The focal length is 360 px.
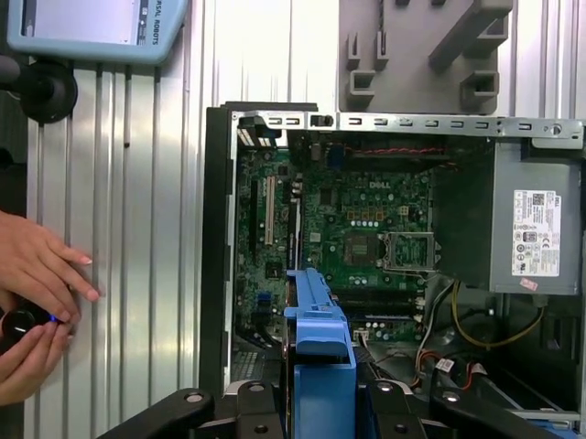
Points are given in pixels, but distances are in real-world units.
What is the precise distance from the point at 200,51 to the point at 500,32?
38.3 centimetres

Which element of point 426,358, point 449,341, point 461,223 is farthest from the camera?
point 449,341

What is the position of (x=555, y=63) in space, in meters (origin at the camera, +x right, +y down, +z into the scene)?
(0.351, -0.215, 0.477)

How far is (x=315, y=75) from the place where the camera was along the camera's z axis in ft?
1.590

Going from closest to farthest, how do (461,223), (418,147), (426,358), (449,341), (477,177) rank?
(418,147), (477,177), (461,223), (426,358), (449,341)

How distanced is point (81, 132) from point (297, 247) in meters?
0.344

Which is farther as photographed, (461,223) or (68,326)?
(68,326)

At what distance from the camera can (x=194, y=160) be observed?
49.1 cm

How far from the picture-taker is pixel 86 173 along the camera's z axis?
49.4cm

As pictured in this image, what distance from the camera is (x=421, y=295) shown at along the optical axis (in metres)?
0.459

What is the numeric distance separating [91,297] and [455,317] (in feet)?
1.532

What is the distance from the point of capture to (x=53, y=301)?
0.452m

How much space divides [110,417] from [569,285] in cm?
56.9

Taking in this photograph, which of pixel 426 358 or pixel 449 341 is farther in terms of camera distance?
pixel 449 341

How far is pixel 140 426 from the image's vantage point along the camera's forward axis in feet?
0.304

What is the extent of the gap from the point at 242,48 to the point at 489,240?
38.8 cm

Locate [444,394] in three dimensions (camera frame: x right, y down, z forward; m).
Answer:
(0.047, 0.053, 0.111)

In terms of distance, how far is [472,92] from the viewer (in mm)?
453

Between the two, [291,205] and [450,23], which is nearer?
[291,205]

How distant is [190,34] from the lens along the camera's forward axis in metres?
0.488

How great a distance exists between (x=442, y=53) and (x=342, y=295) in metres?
0.327

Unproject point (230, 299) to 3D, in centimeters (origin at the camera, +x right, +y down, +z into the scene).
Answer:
(-5.4, 6.6, 32.0)

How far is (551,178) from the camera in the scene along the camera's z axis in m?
0.324
